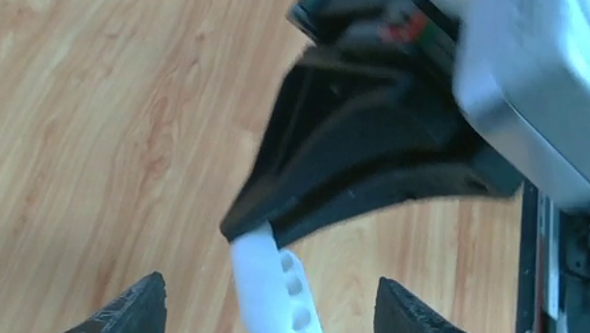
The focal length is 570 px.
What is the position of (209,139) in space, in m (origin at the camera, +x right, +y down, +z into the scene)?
(-0.077, -0.024, 0.516)

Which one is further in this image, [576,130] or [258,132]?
[258,132]

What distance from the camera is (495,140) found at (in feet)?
0.39

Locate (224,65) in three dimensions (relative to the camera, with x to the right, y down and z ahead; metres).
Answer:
(-0.069, -0.096, 0.559)

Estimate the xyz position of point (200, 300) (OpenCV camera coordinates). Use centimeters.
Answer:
(-7.5, 10.7, 44.5)

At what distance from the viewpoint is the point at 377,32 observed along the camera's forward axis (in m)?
0.18

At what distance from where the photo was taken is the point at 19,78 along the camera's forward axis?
0.48 m

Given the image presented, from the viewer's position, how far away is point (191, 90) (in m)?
0.53

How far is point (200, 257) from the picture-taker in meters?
0.46

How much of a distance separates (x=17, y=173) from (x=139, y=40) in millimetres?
172

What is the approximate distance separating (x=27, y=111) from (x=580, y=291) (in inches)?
21.61

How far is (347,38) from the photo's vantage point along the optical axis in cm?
19.4

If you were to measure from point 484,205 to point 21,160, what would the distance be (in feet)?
1.44

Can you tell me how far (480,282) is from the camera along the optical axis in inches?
21.46

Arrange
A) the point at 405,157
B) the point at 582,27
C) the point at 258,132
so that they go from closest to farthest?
the point at 582,27
the point at 405,157
the point at 258,132

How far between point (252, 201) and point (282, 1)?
0.43 metres

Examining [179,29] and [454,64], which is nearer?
[454,64]

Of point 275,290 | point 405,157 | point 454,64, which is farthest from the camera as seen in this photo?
point 275,290

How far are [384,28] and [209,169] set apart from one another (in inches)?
13.70

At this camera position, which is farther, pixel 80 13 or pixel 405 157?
pixel 80 13

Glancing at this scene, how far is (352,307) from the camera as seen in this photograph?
0.49 metres

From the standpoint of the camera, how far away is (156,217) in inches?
18.28

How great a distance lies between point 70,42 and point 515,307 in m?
0.48
